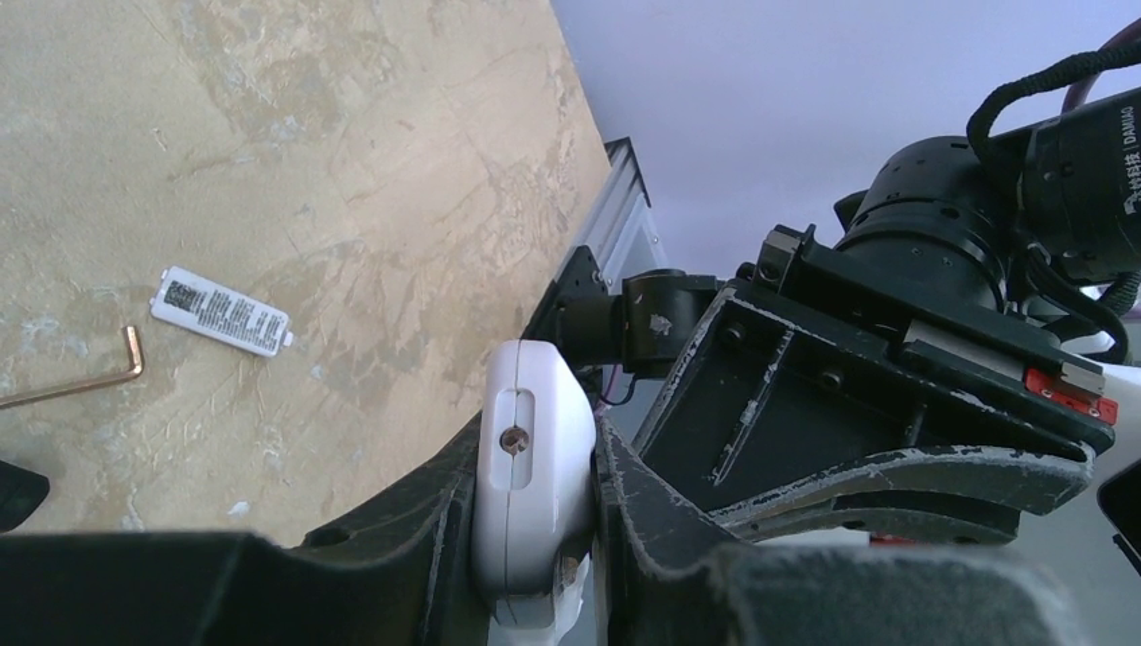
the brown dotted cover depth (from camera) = Can't see any brown dotted cover
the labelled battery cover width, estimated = 2.4 cm
